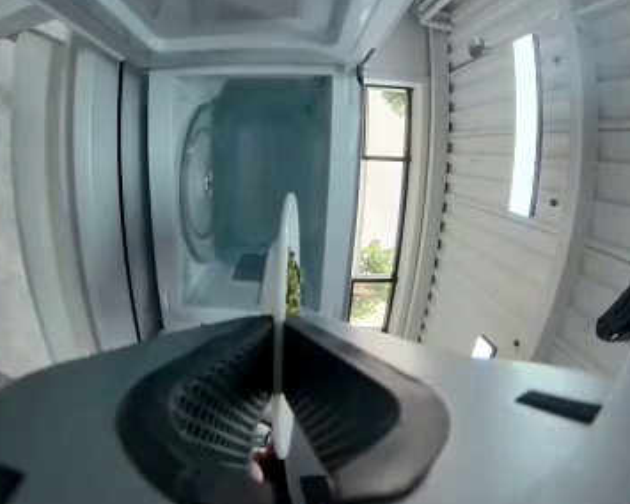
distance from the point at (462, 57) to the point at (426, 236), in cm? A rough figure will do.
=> It's about 205 cm.
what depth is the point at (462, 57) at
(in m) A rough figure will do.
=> Depth: 2.24 m.
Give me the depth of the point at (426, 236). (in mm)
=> About 3161 mm.
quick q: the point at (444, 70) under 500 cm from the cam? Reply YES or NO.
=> YES.
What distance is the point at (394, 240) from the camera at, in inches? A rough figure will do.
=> Maybe 139 in.
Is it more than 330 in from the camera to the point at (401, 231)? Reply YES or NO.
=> NO.
